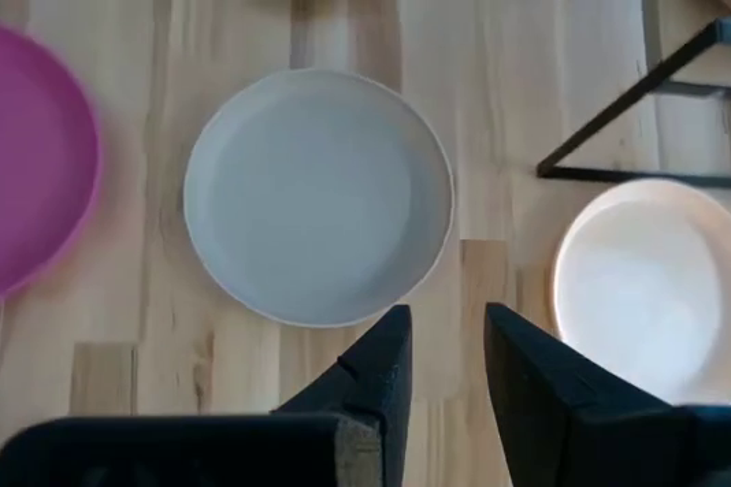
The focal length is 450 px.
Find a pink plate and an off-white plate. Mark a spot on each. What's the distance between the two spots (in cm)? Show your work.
Pink plate: pixel (30, 129), depth ≈ 30.6 cm
Off-white plate: pixel (319, 196), depth ≈ 33.0 cm
Offset in the image plane ≈ 20.2 cm
Depth offset = 33.0 - 30.6 = 2.4 cm
Distance = sqrt(offset in the image plane^2 + depth offset^2) = sqrt(20.2^2 + 2.4^2) = 20.3 cm
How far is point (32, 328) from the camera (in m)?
0.289
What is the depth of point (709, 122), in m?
0.393
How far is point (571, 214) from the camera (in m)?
0.361
